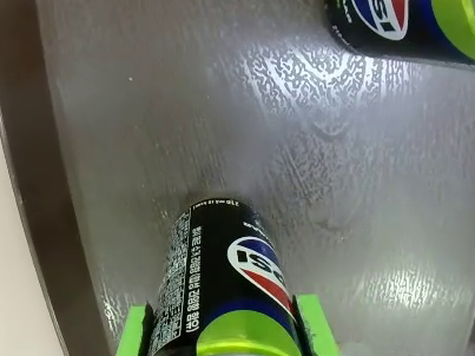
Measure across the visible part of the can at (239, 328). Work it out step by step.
Physical size: about 4.7 cm
Edge pixels: (147, 352), (293, 314)
Apparent size = sqrt((293 - 147)^2 + (352 - 314)^2) = 151 px
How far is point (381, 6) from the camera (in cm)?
12.1
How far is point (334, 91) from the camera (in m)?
0.195
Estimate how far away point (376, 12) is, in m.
0.127
